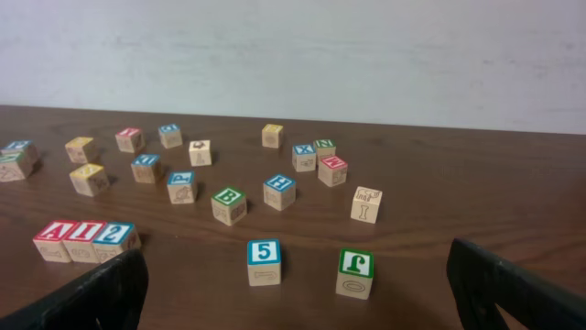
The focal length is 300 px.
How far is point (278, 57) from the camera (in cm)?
56.3
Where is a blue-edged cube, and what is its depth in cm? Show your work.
Pixel: (181, 186)
Opposite edges: (182, 171), (182, 203)
Apparent size = 203 - 171 = 32 px
True size ≈ 4.0 cm
Depth = focal length * true size / apparent size = 300 * 4.0 / 32 = 37.5 cm
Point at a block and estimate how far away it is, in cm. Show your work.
Pixel: (263, 248)
Opposite edges: (264, 240), (264, 285)
Apparent size = 285 - 240 = 45 px
True size ≈ 4.1 cm
Depth = focal length * true size / apparent size = 300 * 4.1 / 45 = 27.3 cm
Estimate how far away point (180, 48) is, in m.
0.573
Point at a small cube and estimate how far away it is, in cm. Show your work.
Pixel: (279, 184)
Opposite edges: (279, 174), (279, 210)
Apparent size = 210 - 174 = 36 px
True size ≈ 4.6 cm
Depth = focal length * true size / apparent size = 300 * 4.6 / 36 = 38.3 cm
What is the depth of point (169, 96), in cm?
62.7
